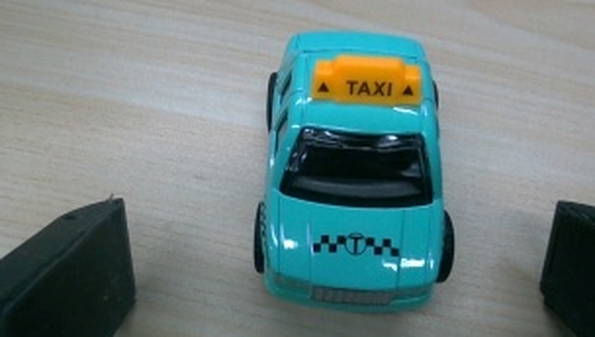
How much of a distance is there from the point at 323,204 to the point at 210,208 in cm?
3.9

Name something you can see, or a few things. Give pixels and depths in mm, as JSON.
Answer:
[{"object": "taxi", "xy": [351, 175], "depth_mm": 81}]

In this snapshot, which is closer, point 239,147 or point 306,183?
point 306,183

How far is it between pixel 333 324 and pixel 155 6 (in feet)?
0.382

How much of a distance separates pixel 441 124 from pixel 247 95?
0.185 feet

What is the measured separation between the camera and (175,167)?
11.4 centimetres

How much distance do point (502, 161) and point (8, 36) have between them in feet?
0.511

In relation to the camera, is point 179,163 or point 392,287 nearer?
point 392,287

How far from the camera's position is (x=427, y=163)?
8.0 centimetres

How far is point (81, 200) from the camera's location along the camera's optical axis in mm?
109

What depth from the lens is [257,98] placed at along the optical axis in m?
0.126

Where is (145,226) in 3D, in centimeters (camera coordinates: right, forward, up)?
(-3.8, 10.6, -1.4)

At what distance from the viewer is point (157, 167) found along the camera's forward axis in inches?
4.50

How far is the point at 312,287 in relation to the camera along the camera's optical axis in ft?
0.260

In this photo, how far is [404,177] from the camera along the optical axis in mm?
80

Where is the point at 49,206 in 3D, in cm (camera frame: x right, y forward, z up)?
(-6.4, 10.9, -1.0)

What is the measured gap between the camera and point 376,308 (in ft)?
0.272

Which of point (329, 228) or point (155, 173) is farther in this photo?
point (155, 173)
